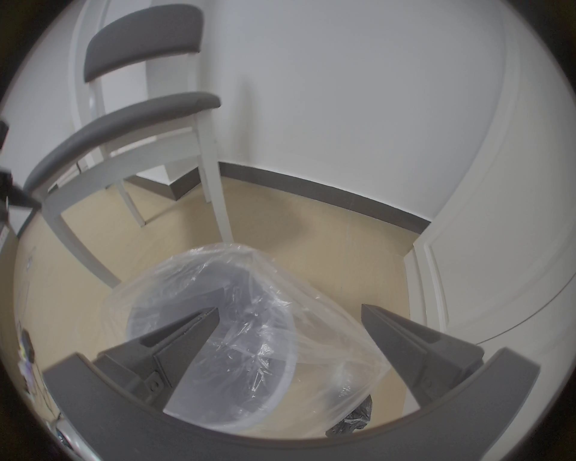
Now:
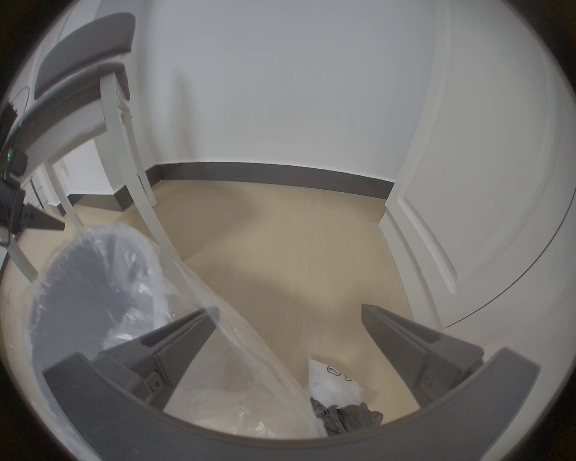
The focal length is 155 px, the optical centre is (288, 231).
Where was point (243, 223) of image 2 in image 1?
[291, 237]
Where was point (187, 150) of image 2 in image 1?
[244, 154]
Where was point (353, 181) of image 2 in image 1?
[390, 212]
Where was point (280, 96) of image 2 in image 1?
[341, 125]
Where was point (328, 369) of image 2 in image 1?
[343, 365]
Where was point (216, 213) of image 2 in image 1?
[268, 222]
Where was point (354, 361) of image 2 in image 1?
[359, 364]
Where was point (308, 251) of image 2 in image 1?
[342, 273]
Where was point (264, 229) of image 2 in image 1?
[309, 246]
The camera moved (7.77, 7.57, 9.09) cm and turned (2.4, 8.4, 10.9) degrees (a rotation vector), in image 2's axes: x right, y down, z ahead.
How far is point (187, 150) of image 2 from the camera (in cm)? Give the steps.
Match in image 1: (244, 154)
Lens distortion: too large to triangulate
Depth ≈ 58.5 cm
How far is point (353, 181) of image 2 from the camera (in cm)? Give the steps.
Match in image 1: (390, 212)
Lens distortion: too large to triangulate
Depth ≈ 62.9 cm
